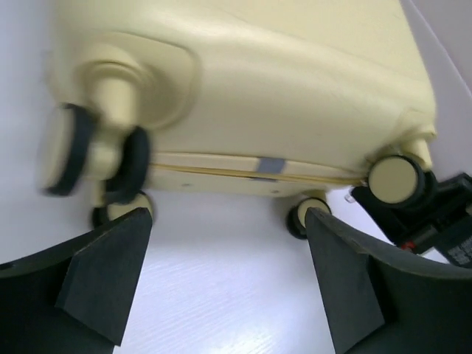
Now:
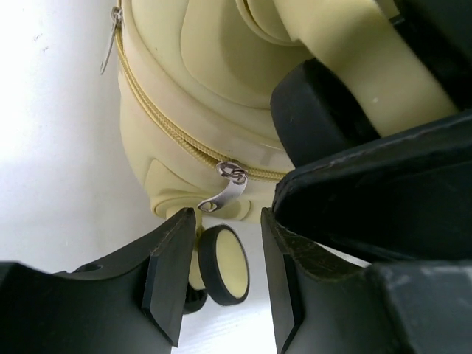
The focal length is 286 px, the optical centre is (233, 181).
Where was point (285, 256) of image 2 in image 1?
on the gripper
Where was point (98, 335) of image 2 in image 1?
on the gripper
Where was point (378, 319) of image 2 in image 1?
on the gripper
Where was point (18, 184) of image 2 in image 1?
out of view
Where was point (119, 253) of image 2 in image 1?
on the gripper
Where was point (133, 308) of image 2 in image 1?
on the gripper
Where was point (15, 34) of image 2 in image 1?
out of view
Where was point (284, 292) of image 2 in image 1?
on the gripper
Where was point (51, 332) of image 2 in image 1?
on the gripper
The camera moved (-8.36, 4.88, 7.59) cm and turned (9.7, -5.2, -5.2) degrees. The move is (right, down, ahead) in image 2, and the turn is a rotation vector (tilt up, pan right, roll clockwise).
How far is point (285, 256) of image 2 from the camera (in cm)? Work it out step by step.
In image 1: it moves with the camera, so can't triangulate
Estimated depth ≈ 8.2 cm
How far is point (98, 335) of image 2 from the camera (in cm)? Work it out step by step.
In image 1: it moves with the camera, so can't triangulate
Estimated depth ≈ 5.3 cm
